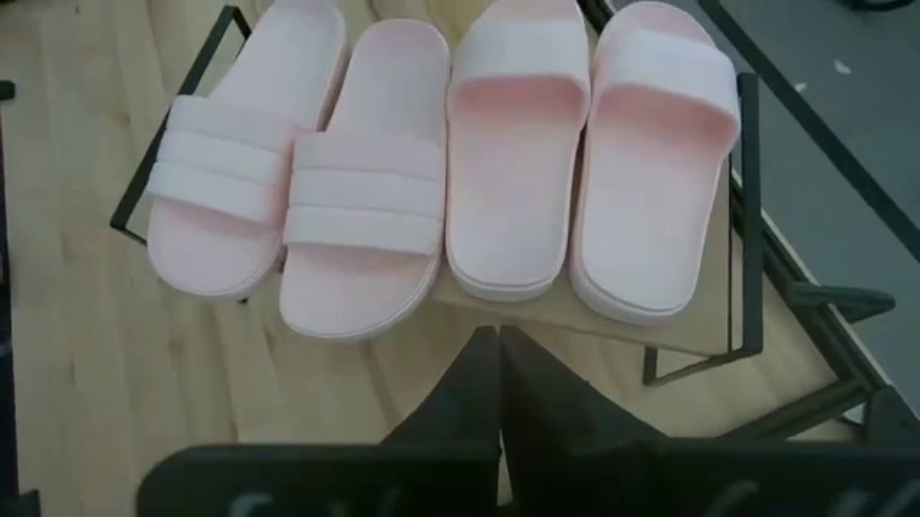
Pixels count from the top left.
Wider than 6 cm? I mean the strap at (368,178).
Yes.
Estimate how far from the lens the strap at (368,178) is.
Somewhere near 28.3 cm.
